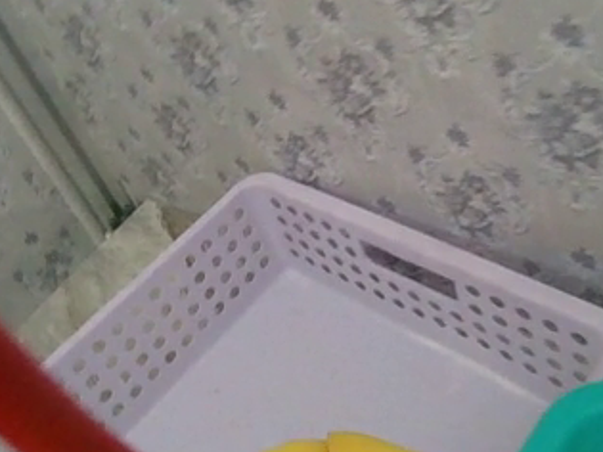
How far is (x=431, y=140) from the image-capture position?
370mm

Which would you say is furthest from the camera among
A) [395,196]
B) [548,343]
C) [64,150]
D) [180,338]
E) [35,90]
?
[64,150]

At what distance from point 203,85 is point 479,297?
210mm

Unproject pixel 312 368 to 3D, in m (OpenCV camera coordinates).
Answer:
(0.007, 0.087, 0.463)

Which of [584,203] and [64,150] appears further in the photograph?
[64,150]

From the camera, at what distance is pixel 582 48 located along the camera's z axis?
279 millimetres

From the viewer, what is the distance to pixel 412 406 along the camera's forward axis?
423mm

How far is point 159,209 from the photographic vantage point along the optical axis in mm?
628

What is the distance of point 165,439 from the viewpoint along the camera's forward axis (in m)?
0.460

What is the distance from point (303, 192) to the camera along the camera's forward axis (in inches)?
17.98

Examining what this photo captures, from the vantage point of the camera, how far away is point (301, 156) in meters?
0.451

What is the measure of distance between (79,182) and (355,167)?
306mm

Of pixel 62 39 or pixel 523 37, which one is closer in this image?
pixel 523 37

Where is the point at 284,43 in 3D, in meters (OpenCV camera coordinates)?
(-0.009, -0.095, 0.385)

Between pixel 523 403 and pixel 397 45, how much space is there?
0.671ft

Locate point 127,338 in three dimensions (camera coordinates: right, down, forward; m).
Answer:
(-0.103, 0.066, 0.450)

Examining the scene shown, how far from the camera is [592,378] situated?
318mm

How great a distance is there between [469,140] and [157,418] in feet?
0.859

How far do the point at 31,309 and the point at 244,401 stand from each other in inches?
11.12

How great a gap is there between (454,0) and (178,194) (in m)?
0.344

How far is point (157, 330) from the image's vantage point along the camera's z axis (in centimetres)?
46.4

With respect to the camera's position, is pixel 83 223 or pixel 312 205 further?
pixel 83 223

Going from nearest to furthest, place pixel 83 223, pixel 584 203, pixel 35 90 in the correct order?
pixel 584 203 < pixel 35 90 < pixel 83 223
